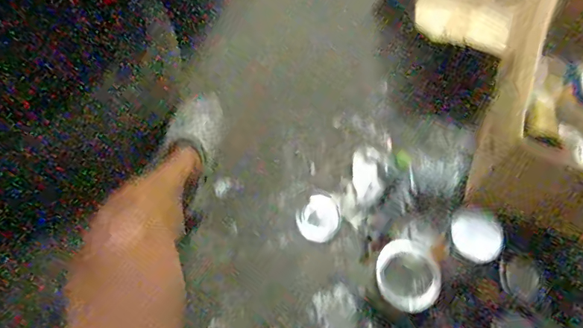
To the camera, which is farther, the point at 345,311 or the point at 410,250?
the point at 345,311

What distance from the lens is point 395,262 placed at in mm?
754

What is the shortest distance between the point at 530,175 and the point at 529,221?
0.275 ft

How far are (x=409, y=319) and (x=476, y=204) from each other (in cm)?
24.8

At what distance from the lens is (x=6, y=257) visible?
33.0cm

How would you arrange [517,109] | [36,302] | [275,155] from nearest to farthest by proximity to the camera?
[36,302] → [517,109] → [275,155]

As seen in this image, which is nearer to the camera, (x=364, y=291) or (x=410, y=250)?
(x=410, y=250)

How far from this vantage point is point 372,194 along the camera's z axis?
0.923 metres

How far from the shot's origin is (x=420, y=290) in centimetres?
75.0

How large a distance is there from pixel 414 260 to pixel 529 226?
0.228 meters

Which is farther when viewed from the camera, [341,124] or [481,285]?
[341,124]

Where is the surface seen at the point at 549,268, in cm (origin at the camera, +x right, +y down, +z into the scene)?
(44.6, 18.2, 77.0)

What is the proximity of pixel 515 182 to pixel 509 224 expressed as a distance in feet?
0.256

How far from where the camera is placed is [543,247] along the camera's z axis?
775 millimetres

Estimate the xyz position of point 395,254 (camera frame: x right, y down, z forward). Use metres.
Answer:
(0.177, 0.154, 0.755)

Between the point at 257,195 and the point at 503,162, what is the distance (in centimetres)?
49.8

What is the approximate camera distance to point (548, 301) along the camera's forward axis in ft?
2.510

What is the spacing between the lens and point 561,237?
76.5 centimetres

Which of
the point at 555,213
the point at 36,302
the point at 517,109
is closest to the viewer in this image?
the point at 36,302

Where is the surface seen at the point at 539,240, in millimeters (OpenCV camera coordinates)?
(437, 135, 782)

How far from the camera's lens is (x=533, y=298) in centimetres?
77.2

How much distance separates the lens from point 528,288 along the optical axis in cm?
77.4

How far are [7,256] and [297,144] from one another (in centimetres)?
72.3
